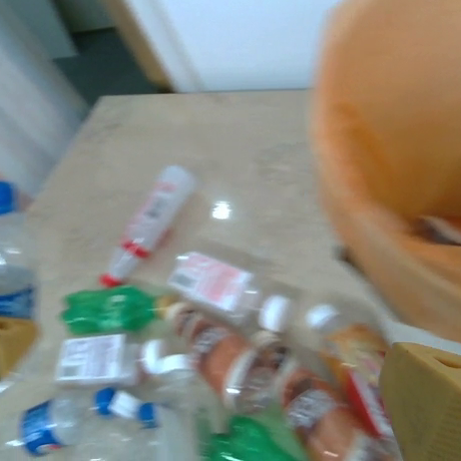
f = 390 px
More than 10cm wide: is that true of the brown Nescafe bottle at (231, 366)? no
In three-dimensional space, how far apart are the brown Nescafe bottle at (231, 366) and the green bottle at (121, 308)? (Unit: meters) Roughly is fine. That's roughly 0.19m.
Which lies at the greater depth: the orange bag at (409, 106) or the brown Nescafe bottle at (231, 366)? Probably the brown Nescafe bottle.
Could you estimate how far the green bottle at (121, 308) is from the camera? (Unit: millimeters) 514mm or so.
